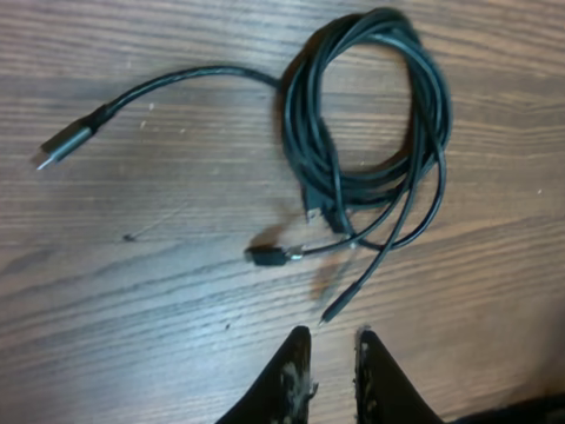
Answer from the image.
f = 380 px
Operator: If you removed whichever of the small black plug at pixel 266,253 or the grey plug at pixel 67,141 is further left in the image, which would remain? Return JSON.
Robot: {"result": "the small black plug"}
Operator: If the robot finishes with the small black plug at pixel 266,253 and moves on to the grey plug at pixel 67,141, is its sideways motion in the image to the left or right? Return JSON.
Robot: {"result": "left"}
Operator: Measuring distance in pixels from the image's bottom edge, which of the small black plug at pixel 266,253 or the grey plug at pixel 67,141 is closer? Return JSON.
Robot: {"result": "the small black plug"}
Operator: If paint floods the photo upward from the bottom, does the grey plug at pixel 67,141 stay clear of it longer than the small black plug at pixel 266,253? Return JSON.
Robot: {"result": "yes"}
